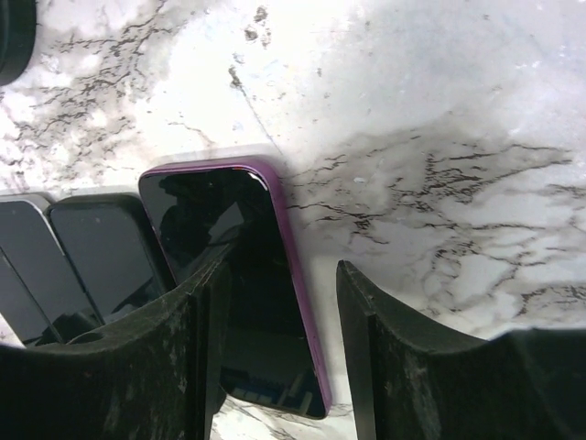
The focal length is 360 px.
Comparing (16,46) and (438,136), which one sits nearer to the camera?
(438,136)

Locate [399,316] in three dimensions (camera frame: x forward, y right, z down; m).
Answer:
(0.085, 0.025, 0.022)

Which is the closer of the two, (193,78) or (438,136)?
(438,136)

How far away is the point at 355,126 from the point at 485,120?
0.131 ft

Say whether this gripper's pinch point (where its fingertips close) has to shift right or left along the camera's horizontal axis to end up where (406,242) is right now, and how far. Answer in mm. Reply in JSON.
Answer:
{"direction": "right", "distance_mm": 47}

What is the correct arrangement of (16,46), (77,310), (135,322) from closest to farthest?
(135,322), (16,46), (77,310)

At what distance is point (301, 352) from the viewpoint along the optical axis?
172mm

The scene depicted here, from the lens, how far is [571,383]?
0.030m

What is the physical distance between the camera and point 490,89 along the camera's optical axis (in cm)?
10.3

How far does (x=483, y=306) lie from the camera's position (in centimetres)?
13.4

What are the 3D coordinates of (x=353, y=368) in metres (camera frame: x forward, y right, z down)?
(0.104, 0.017, 0.042)

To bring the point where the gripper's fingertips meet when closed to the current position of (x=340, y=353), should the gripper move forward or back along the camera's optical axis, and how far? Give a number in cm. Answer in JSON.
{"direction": "forward", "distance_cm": 2.6}

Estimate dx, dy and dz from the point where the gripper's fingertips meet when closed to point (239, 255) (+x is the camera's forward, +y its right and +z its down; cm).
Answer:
(0.7, -1.9, -0.5)

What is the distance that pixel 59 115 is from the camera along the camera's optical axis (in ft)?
0.583

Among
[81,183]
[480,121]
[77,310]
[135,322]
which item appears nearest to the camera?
[135,322]

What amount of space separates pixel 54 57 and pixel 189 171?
3.46 inches

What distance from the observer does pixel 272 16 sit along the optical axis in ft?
0.385

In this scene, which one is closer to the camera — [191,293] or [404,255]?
[191,293]

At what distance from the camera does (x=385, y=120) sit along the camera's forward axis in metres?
0.118

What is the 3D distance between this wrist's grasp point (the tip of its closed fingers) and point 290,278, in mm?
6

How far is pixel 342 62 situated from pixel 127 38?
0.294 ft

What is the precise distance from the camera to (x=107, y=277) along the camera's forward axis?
0.206m

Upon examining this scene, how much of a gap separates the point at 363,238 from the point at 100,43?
5.34 inches

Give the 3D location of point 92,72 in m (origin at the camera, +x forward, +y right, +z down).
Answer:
(0.157, -0.090, -0.066)

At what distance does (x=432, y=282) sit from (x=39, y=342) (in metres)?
0.324

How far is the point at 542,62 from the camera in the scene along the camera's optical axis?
9.5cm

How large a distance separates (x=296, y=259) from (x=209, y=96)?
7.5cm
